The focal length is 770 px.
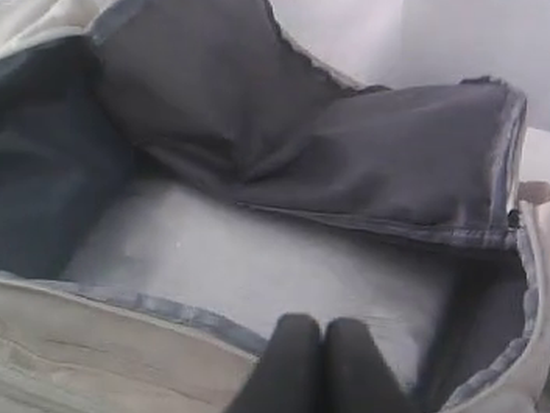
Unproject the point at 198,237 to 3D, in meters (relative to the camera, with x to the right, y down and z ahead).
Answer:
(-0.050, 0.020, 0.514)

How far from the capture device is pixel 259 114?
1.837 ft

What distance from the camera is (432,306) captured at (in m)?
0.486

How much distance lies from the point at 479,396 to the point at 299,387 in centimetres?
24.6

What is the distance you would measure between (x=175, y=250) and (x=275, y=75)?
17.4cm

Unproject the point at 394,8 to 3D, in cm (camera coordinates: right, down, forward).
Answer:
(12.8, -21.1, 80.6)

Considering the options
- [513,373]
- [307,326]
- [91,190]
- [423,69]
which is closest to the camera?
[307,326]

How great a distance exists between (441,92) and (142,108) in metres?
0.215

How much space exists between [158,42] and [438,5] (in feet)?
1.260

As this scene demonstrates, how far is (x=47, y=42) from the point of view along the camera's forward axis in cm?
47.5

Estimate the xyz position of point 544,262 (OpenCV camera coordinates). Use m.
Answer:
(0.132, 0.028, 0.372)

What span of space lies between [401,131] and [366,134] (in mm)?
23

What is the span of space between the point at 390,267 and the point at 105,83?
223mm

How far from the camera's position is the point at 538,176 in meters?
0.685

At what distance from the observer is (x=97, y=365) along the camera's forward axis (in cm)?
35.9

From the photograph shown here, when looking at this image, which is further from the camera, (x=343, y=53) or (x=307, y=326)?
(x=343, y=53)

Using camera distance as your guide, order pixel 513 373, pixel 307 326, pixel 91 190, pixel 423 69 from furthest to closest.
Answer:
pixel 423 69 → pixel 91 190 → pixel 513 373 → pixel 307 326

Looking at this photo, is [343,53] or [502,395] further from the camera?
[343,53]

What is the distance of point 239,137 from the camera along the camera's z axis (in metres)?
0.530

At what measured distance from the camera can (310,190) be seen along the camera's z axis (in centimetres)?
50.0

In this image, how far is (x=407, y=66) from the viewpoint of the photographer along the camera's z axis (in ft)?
2.753

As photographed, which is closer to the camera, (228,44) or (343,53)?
(228,44)

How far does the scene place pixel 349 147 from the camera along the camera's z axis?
0.502m
